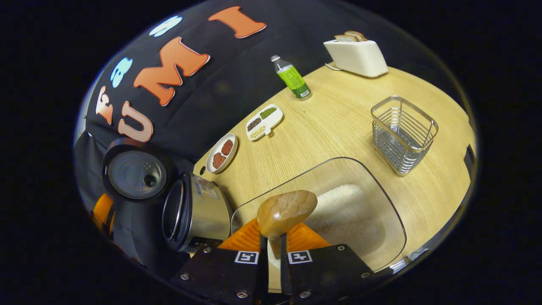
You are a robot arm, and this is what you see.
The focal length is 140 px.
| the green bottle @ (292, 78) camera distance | 360 mm. |
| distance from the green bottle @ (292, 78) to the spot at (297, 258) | 457 mm. |
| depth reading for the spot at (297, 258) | 60 mm. |
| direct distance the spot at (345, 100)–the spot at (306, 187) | 291 mm. |
